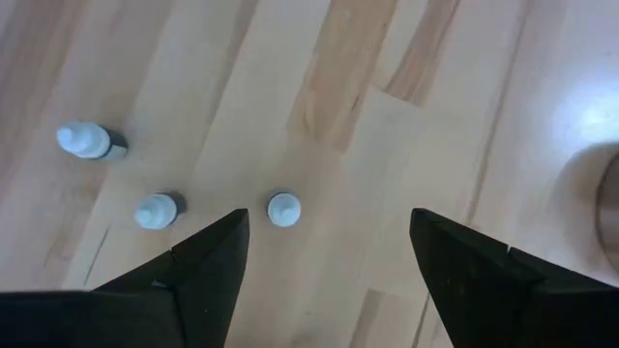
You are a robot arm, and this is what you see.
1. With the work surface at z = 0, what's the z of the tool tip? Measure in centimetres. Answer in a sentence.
The tool tip's height over the work surface is 9.5 cm.
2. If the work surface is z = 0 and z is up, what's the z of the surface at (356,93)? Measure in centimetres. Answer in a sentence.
The surface at (356,93) is 0.0 cm above the work surface.
